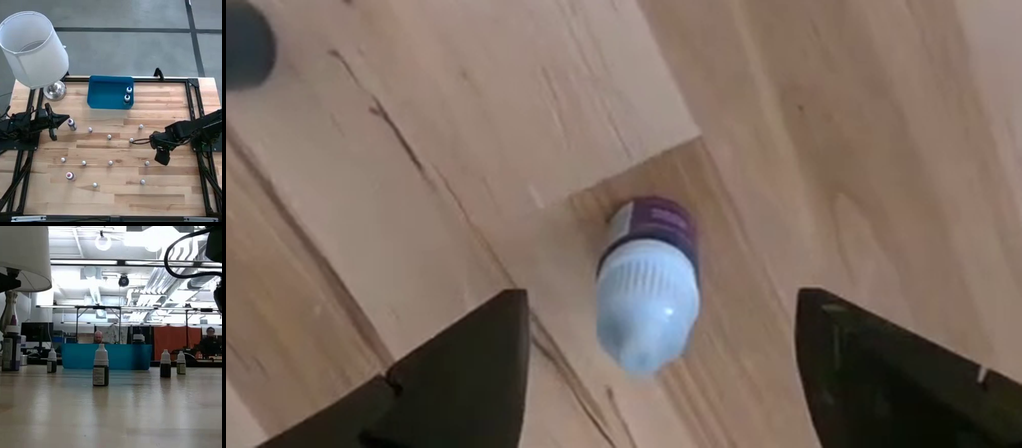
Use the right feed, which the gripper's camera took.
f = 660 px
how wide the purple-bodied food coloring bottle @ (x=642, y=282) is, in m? 0.018 m
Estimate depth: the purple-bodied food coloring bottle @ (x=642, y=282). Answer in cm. 10.6 cm
